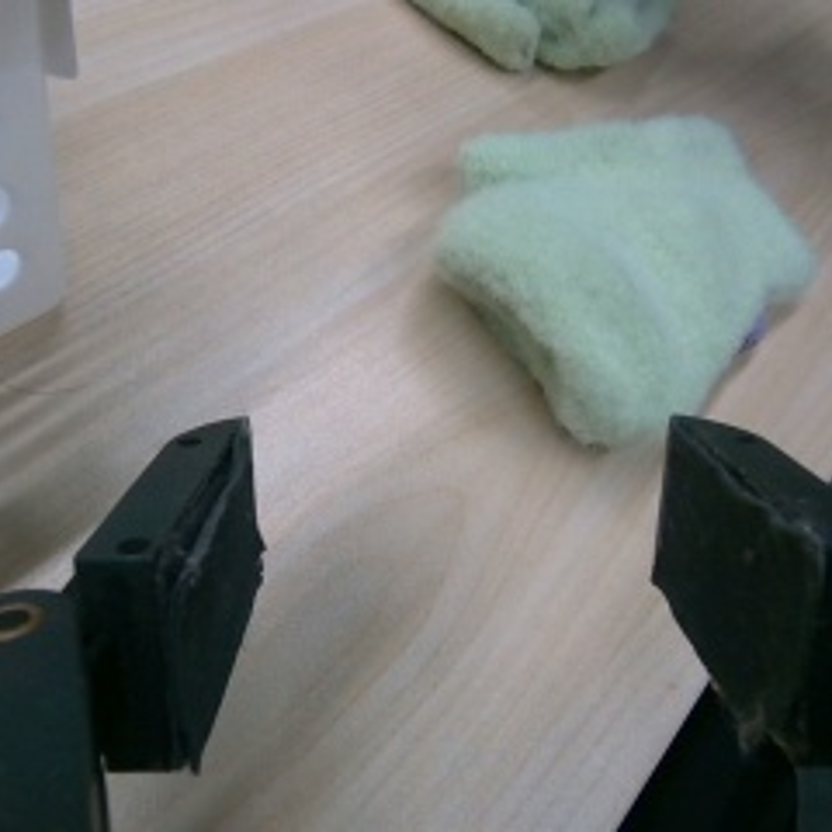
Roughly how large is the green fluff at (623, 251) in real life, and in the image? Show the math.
True size ≈ 7.6 cm
Edges: (529, 135), (721, 372)
Size in pixels = √((721 - 529)² + (372 - 135)²) = 305 px
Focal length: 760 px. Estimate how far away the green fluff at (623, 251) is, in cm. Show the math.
Depth = focal length · true size / size in pixels = 760 · 7.6 / 305 = 18.9 cm
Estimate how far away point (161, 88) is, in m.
0.191
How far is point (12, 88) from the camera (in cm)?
10.2
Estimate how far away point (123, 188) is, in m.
0.172
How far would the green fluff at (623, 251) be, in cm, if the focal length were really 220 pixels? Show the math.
Depth = focal length · true size / size in pixels = 220 · 7.6 / 305 = 5.5 cm
